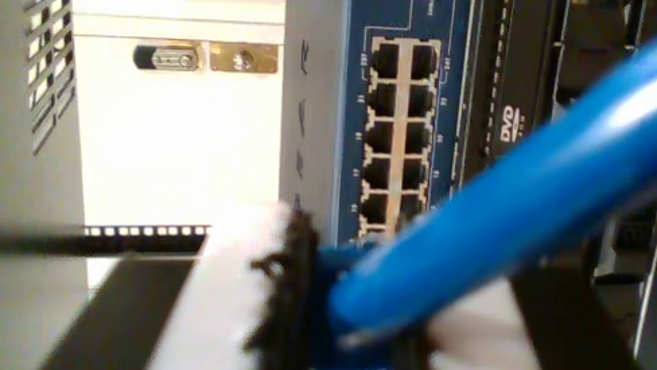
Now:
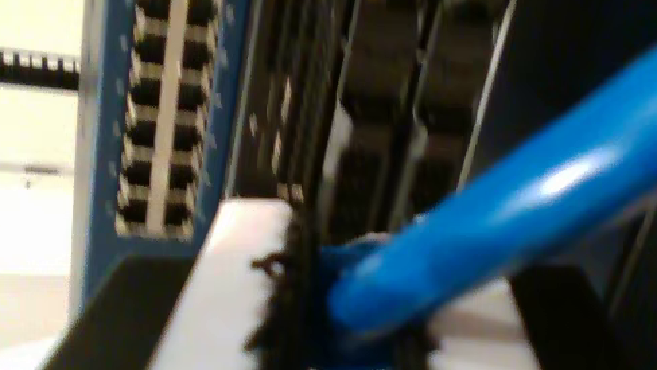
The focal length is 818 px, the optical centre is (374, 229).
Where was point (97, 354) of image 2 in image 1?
on the gripper
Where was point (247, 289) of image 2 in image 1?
moved
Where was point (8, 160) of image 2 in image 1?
hidden
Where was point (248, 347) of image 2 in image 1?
on the gripper
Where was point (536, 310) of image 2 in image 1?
on the gripper
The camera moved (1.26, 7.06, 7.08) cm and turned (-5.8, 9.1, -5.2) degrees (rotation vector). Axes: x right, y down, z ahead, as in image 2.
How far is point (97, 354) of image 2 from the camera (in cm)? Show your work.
In image 1: it moves with the camera, so can't triangulate
Depth by eye ≈ 7.2 cm
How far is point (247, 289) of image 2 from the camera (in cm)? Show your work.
In image 1: it moved, so can't triangulate
Depth by eye ≈ 8.3 cm
